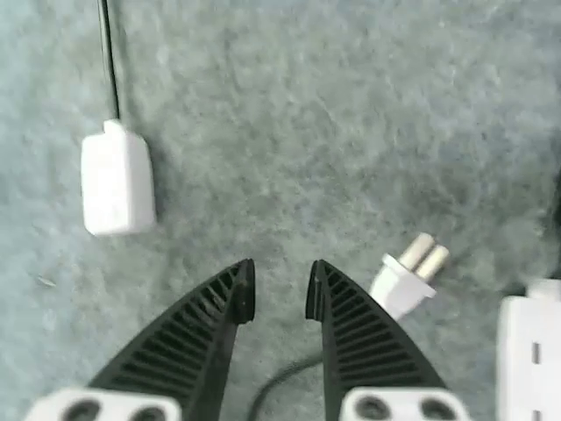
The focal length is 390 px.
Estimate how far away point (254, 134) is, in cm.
19.1
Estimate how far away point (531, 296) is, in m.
0.145
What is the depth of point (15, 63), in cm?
25.0
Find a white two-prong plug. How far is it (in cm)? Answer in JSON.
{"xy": [400, 287], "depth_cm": 16.4}
